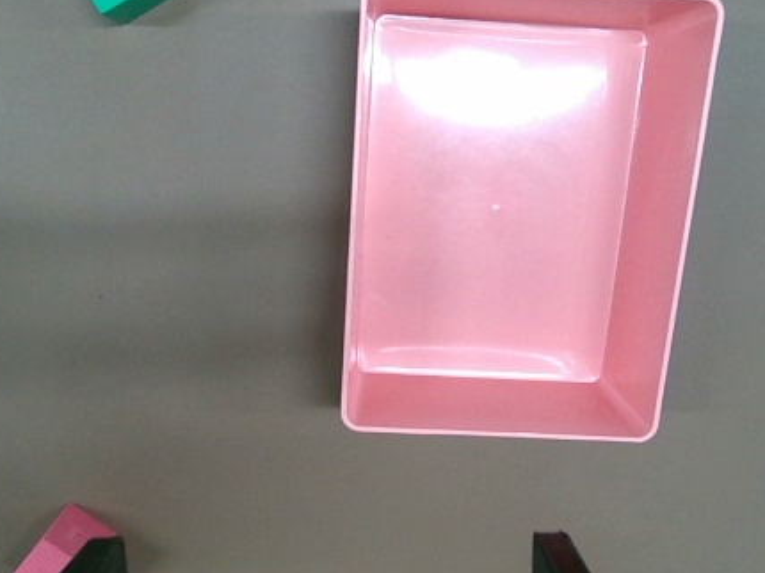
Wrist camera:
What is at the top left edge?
A green block
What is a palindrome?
A palindrome is a word or phrase that reads the same forwards and backwards, such as "level".
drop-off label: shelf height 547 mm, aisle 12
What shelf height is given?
547 mm
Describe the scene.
An empty pink plastic bin sits on a plain grey surface, with bright light reflecting off its base. A green block is partly visible at the top left and a dark pink block at the bottom left. Two dark gripper tips show along the bottom edge.
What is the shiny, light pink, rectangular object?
An empty plastic bin
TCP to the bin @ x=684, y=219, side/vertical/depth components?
Right: 23.7 cm / up: 7.4 cm / forward: 34.2 cm.
